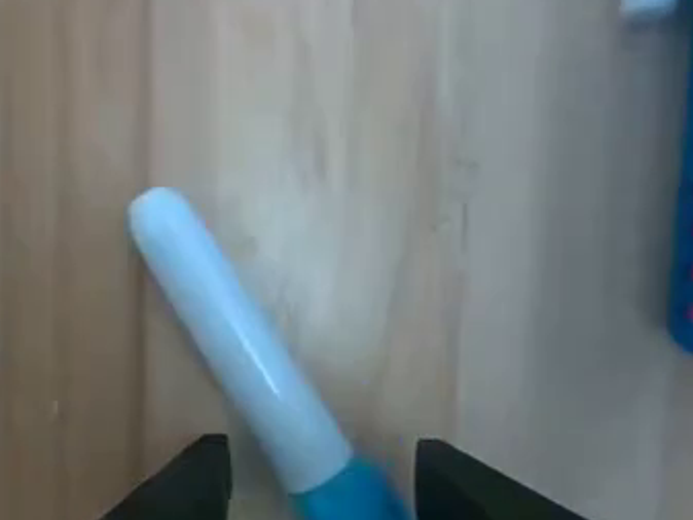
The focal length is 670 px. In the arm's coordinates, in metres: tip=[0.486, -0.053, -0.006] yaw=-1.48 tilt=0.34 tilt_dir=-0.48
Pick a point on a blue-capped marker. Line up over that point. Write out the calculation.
Blue-capped marker: pixel (276, 418)
Spot straight below the gripper: (320, 458)
Offset right in the picture ≈ -0.008 m
Offset up in the picture ≈ 0.008 m
Picture right, in the arm's axes = (cos(yaw), sin(yaw)) = (cos(-1.48), sin(-1.48)) = (0.091, -0.996)
Picture up, in the arm's axes = (-sin(yaw), cos(yaw)) = (0.996, 0.091)
Move = offset right × picture right + offset up × picture up = -0.008 × (0.091, -0.996) + 0.008 × (0.996, 0.091) = (0.007, 0.009) m
Target = tip + move = (0.486, -0.053) + (0.007, 0.009) = (0.493, -0.044) m
Length of the move = √(0.007² + 0.009²) = 0.011 m
Lined up before moving (within 0.02 m)? 0.011 < 0.02, so yes
